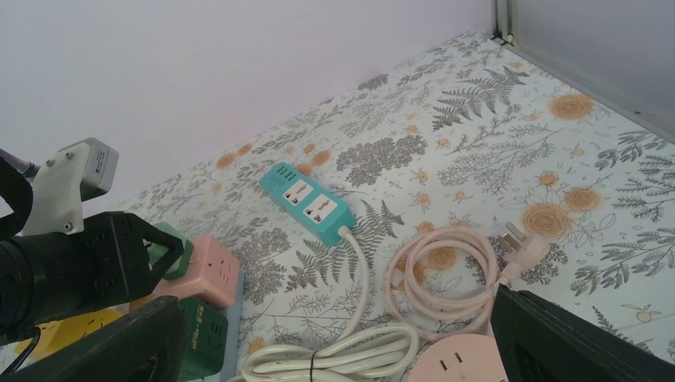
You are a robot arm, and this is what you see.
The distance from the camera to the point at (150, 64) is 20.1 inches.
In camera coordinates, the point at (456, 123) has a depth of 18.2 inches.
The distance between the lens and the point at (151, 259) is 12.3 inches.
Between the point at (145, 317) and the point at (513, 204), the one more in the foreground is the point at (145, 317).
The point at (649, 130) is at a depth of 14.0 inches.
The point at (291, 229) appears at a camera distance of 17.6 inches.
